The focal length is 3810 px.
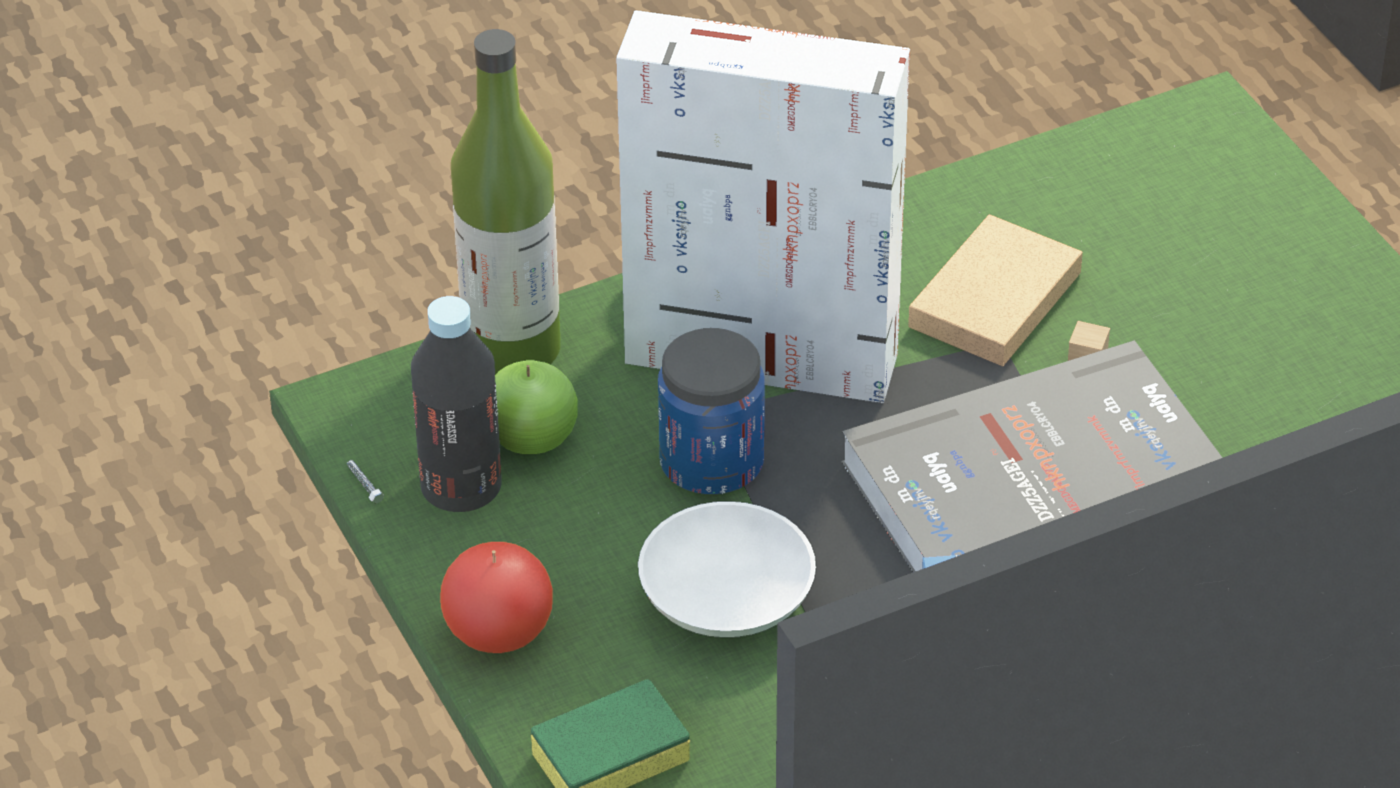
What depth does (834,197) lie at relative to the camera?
2779mm

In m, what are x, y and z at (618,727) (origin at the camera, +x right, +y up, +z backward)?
(-0.057, -0.231, -2.644)

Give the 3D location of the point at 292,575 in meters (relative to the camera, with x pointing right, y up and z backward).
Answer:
(-0.424, -0.189, -3.969)

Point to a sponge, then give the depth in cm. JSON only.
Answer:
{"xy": [612, 740], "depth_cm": 263.6}

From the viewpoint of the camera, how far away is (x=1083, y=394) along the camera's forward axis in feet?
9.421

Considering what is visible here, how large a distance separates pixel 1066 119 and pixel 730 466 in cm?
176.0

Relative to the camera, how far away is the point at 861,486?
2846 millimetres

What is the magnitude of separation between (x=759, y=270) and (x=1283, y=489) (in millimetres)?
856

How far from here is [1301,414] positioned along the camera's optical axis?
114.27 inches

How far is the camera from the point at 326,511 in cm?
403.5

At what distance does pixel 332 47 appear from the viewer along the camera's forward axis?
459.5 cm

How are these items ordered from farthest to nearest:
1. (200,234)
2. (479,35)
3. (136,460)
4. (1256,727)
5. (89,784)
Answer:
1. (200,234)
2. (136,460)
3. (89,784)
4. (479,35)
5. (1256,727)

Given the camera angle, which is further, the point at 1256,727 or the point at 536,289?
the point at 536,289

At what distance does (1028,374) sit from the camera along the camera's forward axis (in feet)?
9.473

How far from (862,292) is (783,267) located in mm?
62

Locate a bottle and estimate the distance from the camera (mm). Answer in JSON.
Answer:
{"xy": [455, 412], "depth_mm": 2762}

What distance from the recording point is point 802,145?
275.2 cm

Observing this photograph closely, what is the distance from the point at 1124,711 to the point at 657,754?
0.591 metres

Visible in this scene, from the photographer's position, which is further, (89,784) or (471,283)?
(89,784)
